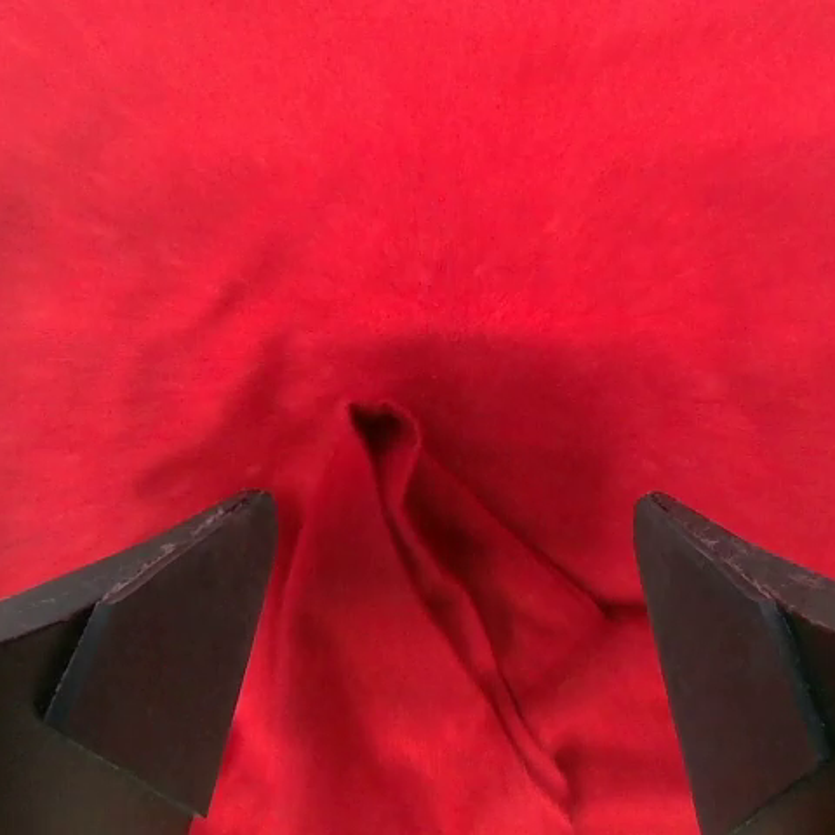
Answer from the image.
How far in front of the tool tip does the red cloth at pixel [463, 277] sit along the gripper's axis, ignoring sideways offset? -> 4 cm.
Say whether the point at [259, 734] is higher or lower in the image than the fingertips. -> Lower.
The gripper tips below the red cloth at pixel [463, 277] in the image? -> Yes.
